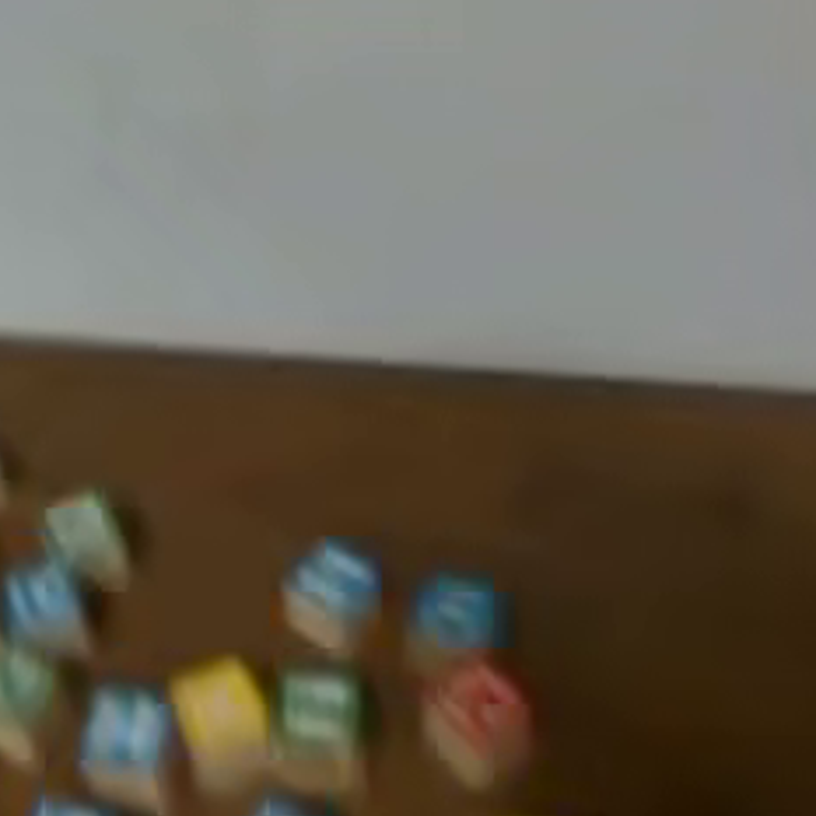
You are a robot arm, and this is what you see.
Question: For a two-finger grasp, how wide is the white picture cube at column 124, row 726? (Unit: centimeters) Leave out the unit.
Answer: 3.6

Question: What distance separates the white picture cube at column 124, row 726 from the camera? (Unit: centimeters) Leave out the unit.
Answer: 44.2

